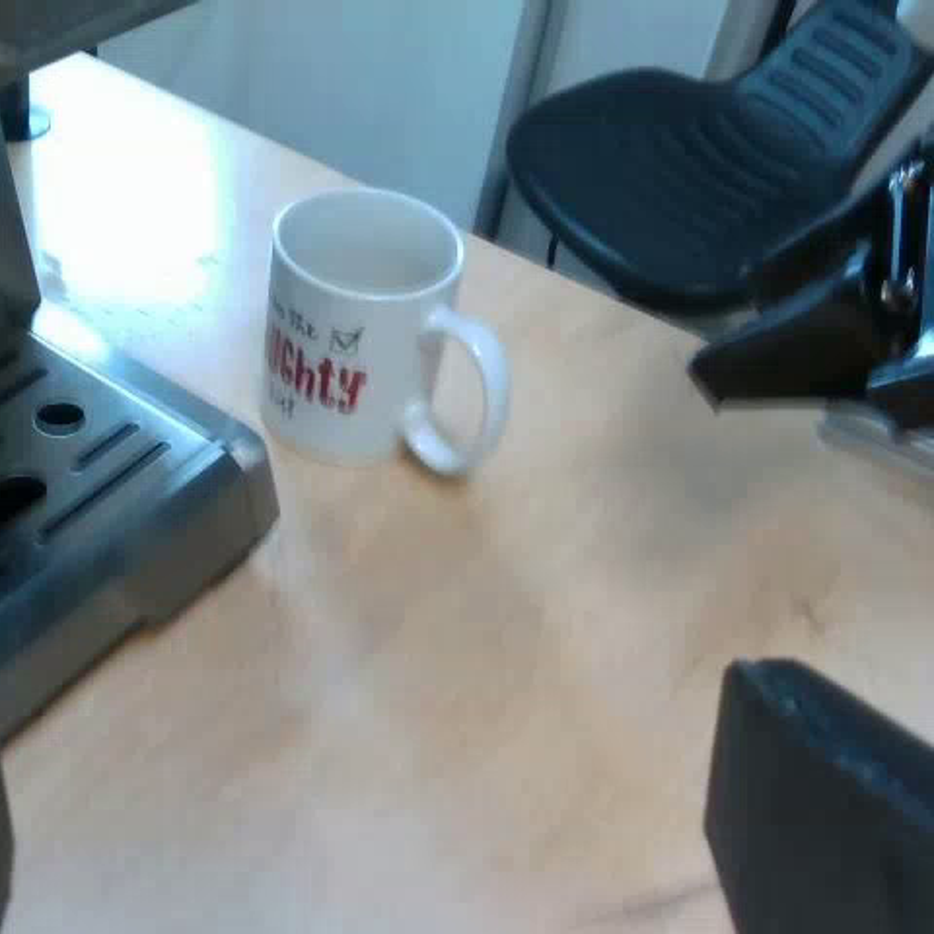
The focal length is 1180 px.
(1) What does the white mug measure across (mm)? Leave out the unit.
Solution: 95
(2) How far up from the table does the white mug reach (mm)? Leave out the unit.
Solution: 93
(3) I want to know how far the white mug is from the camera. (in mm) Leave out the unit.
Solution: 539
